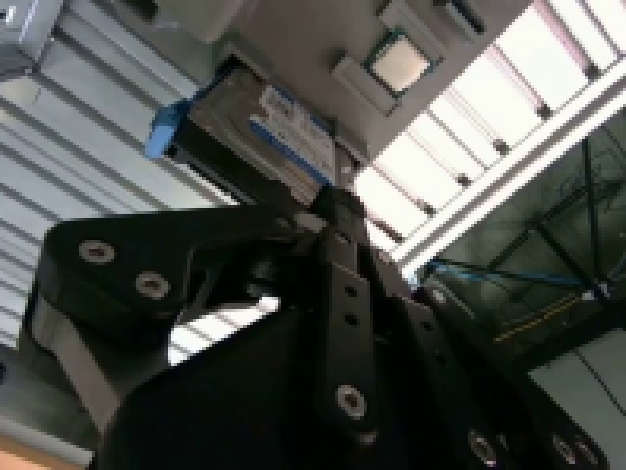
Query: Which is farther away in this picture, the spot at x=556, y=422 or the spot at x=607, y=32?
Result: spot at x=607, y=32
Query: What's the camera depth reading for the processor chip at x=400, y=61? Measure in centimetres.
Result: 27.3
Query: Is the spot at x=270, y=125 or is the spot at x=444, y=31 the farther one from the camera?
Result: spot at x=444, y=31
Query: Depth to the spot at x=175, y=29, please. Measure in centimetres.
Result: 27.6
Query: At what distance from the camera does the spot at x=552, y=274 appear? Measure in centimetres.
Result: 138.0
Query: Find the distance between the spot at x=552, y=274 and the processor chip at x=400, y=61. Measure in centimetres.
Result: 139.3
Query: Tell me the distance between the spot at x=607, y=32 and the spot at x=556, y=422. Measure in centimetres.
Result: 31.1
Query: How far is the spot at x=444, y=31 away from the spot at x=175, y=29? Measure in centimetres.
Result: 19.0
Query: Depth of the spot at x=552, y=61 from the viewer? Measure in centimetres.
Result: 28.7
